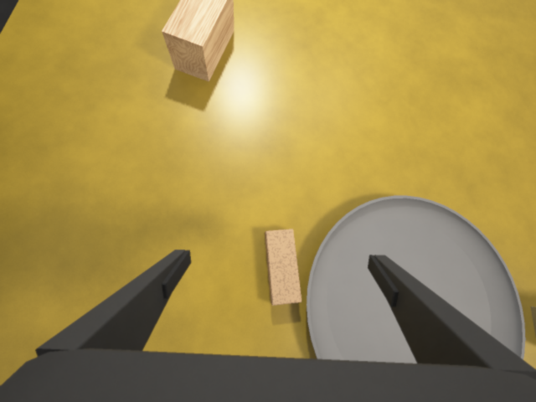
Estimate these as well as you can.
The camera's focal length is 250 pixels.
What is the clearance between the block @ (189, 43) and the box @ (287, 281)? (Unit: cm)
Approx. 19.0 centimetres.

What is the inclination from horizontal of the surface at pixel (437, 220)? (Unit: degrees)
Approx. 23 degrees.

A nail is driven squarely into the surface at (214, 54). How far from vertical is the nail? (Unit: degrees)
Approx. 90 degrees.

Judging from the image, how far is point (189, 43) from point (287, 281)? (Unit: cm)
Approx. 25.2 centimetres.

